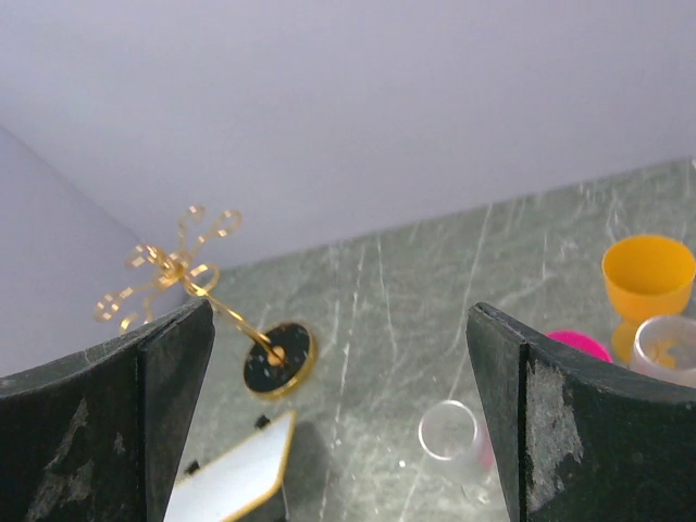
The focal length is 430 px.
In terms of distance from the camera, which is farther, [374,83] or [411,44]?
[374,83]

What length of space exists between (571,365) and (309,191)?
0.81m

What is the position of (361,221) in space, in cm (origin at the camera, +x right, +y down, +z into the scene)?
(1.2, -7.9, 92.0)

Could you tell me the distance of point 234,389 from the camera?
82.5cm

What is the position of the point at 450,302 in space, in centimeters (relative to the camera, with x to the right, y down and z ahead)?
(16.1, 7.6, 72.9)

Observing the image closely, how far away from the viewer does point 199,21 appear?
2.083ft

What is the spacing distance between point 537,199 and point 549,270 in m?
0.17

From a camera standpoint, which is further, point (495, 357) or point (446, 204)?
point (446, 204)

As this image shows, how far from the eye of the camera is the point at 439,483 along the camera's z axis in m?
0.55

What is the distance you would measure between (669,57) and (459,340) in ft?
1.62

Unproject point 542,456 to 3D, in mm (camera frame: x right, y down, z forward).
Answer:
(41, 44, 94)

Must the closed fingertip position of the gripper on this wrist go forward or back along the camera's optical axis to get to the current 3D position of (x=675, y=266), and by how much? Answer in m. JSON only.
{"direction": "forward", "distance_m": 0.299}

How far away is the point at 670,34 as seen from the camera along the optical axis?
22.00 inches

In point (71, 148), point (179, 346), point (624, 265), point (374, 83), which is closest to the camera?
point (179, 346)

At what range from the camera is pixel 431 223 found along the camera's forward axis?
0.87 metres

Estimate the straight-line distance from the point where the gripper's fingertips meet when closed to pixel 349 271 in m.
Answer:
0.74

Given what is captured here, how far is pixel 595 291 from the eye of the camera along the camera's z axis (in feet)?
2.05

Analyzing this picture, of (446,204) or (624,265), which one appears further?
(446,204)

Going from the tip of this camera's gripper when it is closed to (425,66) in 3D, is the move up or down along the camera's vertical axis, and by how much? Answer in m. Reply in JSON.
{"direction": "up", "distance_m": 0.305}

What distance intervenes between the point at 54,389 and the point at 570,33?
0.69 m

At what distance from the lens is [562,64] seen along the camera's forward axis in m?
0.61

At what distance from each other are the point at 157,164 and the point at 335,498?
705 mm

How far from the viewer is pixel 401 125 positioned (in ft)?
2.38

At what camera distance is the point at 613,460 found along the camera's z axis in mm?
69

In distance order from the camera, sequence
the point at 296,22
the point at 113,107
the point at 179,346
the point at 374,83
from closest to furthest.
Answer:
the point at 179,346 → the point at 296,22 → the point at 374,83 → the point at 113,107

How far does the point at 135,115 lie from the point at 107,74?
0.08 meters

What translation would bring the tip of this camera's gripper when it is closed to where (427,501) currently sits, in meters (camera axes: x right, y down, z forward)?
(0.095, 0.296, 0.395)
